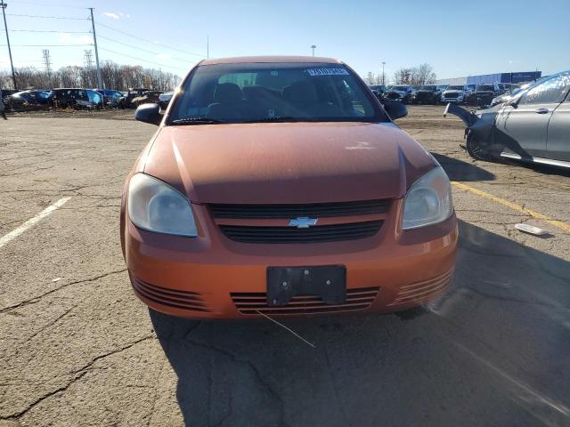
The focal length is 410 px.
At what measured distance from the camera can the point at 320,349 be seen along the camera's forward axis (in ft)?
6.91

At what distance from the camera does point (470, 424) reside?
164 centimetres

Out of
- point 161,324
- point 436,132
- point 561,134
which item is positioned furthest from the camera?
point 436,132

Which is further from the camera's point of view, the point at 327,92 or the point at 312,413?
the point at 327,92

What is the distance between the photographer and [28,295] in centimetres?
261

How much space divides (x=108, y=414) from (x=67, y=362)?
0.46m

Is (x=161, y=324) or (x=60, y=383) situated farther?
(x=161, y=324)

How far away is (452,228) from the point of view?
1.99 metres

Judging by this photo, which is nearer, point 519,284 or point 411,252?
point 411,252

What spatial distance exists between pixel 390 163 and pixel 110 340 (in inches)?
67.6

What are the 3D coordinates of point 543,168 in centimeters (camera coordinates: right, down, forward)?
(407, -71, 646)

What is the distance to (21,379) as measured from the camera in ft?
6.16

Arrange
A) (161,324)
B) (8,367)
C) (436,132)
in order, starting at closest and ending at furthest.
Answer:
(8,367) → (161,324) → (436,132)

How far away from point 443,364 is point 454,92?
3453cm

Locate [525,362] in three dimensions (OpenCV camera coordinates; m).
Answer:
(1.17, 0.72, 1.99)

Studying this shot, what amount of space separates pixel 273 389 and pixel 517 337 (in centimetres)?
135

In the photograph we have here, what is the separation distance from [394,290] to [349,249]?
0.30 m

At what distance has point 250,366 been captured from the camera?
1.97 meters

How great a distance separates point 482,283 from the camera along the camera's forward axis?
278cm

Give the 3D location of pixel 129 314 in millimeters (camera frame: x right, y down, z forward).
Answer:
(-917, 596, 2422)

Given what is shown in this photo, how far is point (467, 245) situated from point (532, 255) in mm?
469

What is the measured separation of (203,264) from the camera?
173cm

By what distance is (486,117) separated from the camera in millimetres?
6805
